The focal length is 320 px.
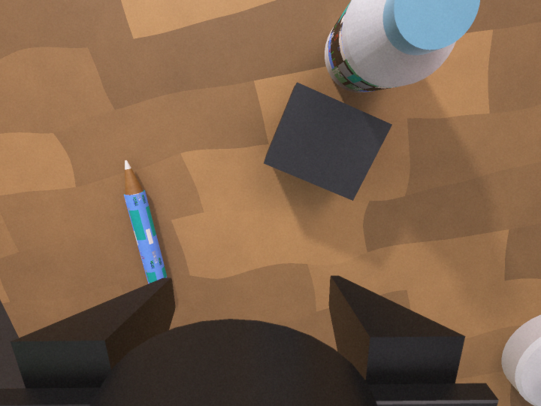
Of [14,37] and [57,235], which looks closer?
[14,37]

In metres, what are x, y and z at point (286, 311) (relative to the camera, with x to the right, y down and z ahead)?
(0.014, 0.094, 0.275)

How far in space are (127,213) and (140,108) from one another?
0.082m

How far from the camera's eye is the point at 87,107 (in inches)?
9.08

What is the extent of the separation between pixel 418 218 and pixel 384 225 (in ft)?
0.086

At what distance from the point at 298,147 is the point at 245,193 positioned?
2.73 inches

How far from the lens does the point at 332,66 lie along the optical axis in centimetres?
19.7

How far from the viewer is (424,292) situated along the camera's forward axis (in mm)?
266

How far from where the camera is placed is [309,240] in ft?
0.838

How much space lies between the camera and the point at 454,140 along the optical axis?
0.230 metres

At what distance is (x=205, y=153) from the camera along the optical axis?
0.779 feet

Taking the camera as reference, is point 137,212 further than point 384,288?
No

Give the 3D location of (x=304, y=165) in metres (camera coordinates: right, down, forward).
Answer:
(0.021, -0.023, 0.196)

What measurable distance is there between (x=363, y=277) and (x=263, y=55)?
18.8 cm

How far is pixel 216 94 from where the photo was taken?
0.225 meters

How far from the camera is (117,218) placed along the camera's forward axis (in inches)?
10.03
